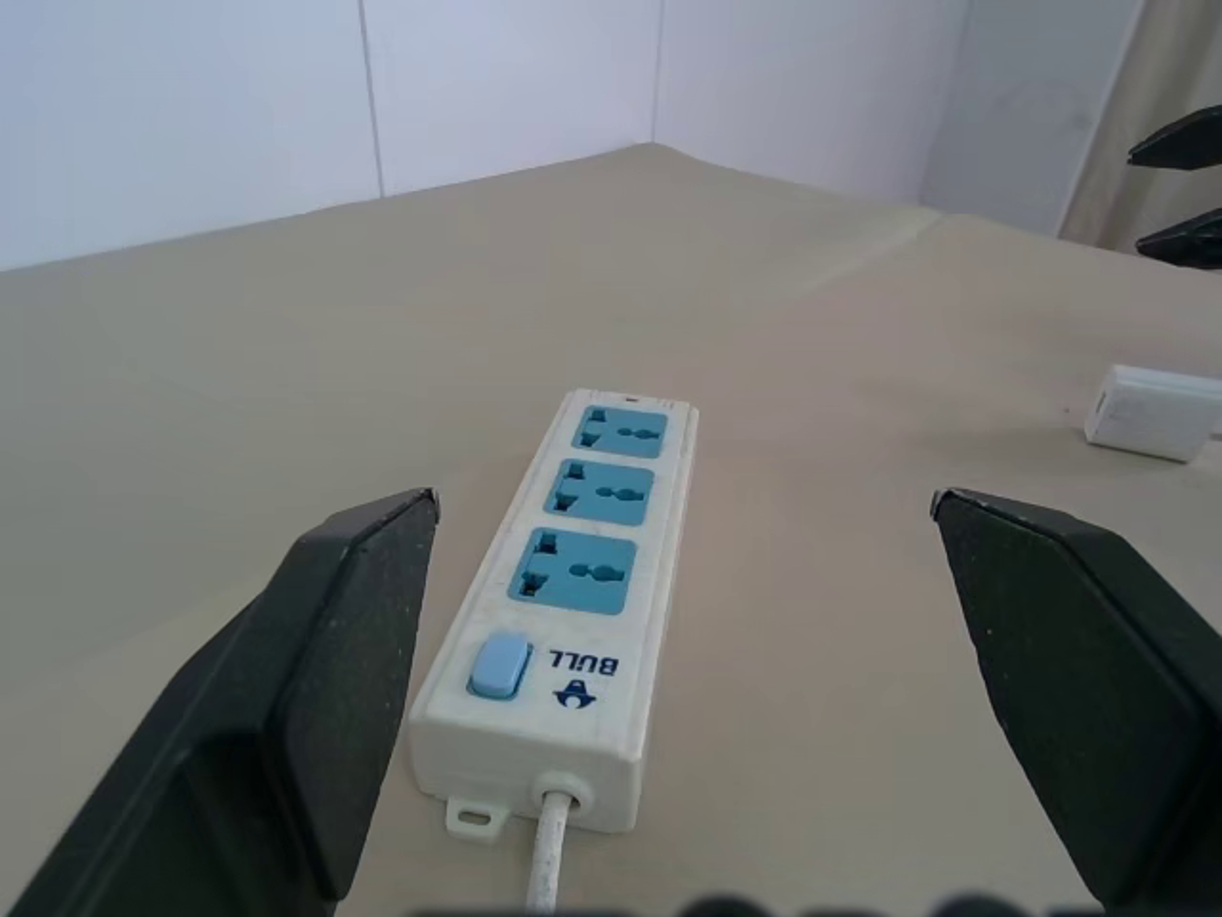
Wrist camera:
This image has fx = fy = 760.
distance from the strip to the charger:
302 mm
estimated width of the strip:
53 mm
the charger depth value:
338 mm
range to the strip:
196 mm
